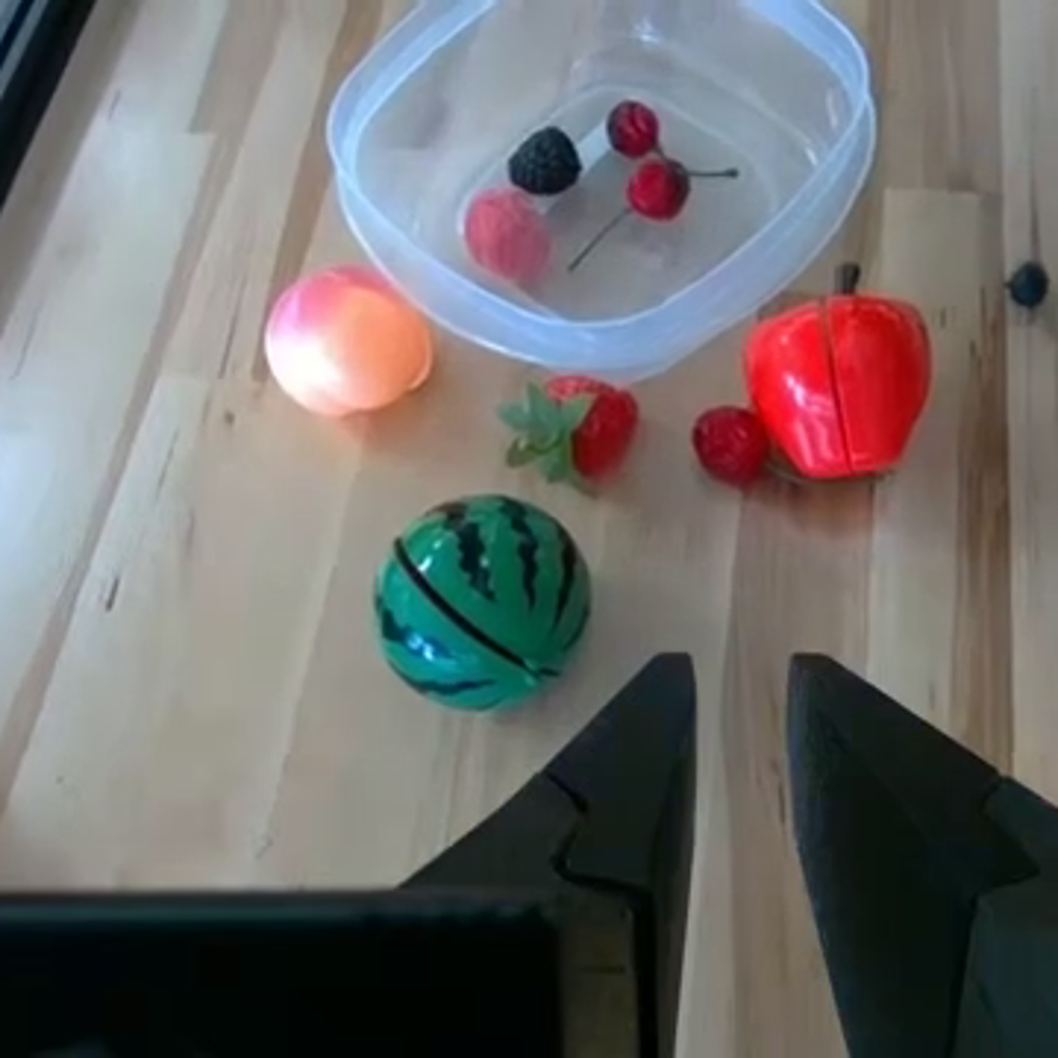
1. With fingers that open to 100 mm, is the striped green ball at [483, 601] too wide for the gripper to close around it? Reply YES or NO.
NO
2. Is the peach ball at [351, 342] too wide for gripper fingers that max out at 100 mm? Reply YES or NO.
NO
3. The strawberry at [577, 433]: which way does the peach ball at [351, 342] have to move to get there, right or left?
right
4. Looking through the camera, how would the peach ball at [351, 342] have to move, left/right, up/down and forward/back, to end up at the striped green ball at [483, 601]?
right 55 mm / down 80 mm / back 59 mm
5. Considering only the image's vertical axis, to reach the strawberry at [577, 433], which way does the striped green ball at [483, 601] need to move?
up
